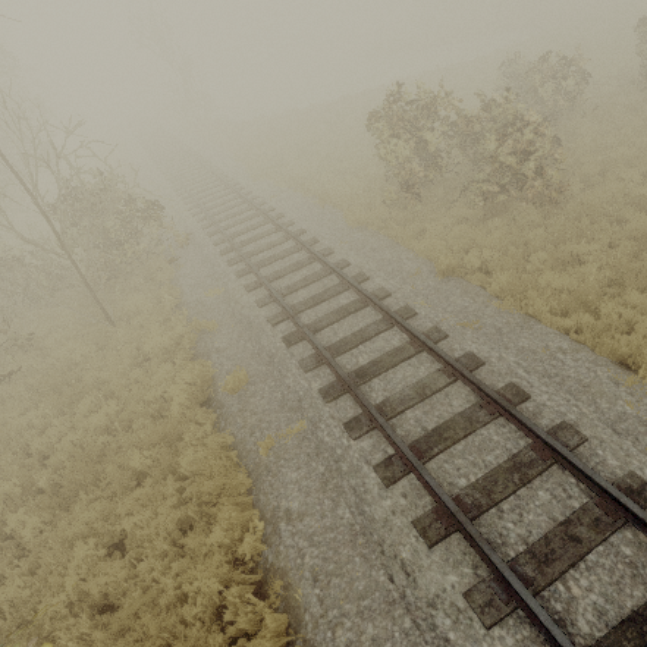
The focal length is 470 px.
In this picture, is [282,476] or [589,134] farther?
[589,134]

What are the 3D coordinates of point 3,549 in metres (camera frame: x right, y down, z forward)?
(-5.08, 3.64, 8.05)

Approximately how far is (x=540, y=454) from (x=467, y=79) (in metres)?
27.0

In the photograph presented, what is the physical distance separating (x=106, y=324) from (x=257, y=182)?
10130mm

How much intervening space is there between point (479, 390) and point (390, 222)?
7.67 metres

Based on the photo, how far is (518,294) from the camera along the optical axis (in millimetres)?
9155

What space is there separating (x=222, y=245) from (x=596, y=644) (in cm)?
1393

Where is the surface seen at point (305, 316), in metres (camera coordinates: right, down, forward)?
(-0.35, -0.15, 10.41)

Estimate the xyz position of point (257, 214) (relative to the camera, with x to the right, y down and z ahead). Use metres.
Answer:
(-2.22, -3.75, 16.81)

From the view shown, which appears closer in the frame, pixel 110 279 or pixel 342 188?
pixel 110 279

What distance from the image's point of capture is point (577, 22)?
33.9m

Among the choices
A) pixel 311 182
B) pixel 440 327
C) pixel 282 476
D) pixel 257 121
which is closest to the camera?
pixel 282 476

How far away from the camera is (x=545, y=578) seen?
4.55m

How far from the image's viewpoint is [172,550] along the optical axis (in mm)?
7066

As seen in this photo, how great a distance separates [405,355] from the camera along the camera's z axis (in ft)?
26.8

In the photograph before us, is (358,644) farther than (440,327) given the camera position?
No

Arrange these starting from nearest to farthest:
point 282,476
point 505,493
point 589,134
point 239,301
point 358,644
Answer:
point 358,644 → point 505,493 → point 282,476 → point 239,301 → point 589,134

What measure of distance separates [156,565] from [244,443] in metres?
2.11
